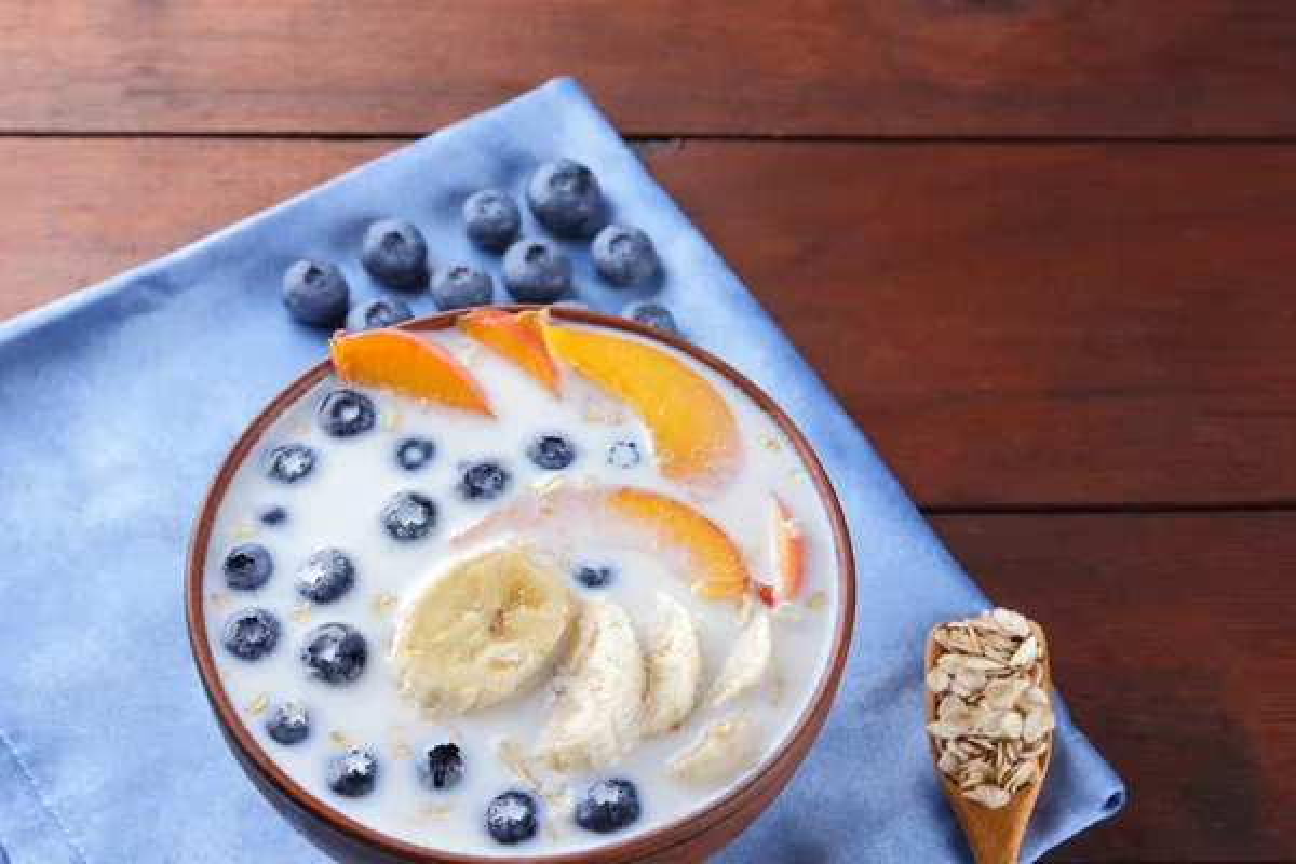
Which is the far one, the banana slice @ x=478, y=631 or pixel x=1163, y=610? pixel x=1163, y=610
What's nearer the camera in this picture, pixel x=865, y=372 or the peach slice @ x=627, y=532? the peach slice @ x=627, y=532
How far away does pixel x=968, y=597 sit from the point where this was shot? 60.9 cm
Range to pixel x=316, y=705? 49.8 cm
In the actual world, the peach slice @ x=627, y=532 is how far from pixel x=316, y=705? 7.4 cm
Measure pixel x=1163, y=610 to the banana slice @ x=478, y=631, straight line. 21.0 cm
